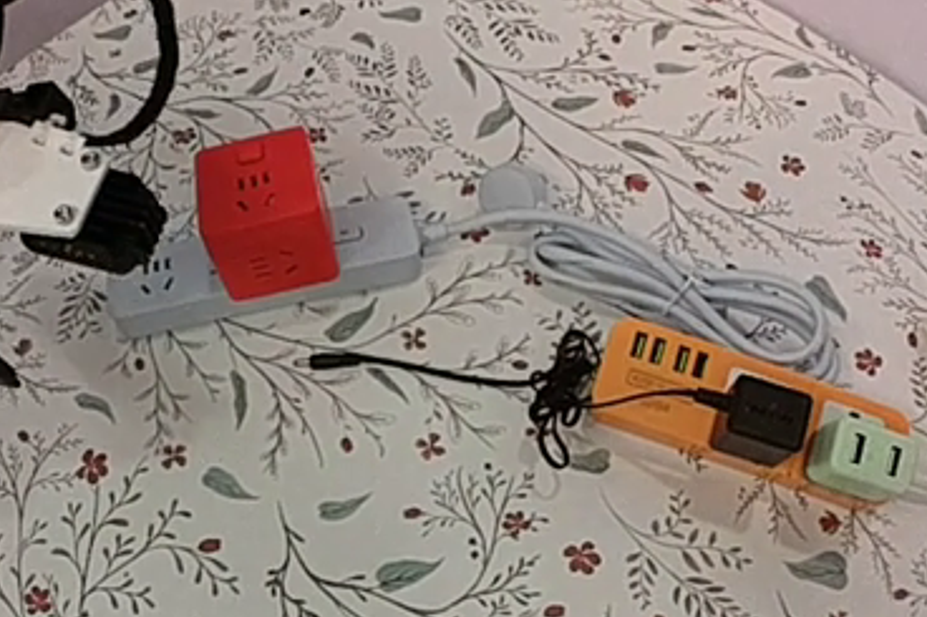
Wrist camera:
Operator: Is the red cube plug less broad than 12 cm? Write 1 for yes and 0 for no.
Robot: 1
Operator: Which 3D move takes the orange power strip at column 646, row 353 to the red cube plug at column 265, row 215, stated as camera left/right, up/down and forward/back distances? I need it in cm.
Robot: 18.0 cm left; 6.5 cm up; 0.8 cm forward
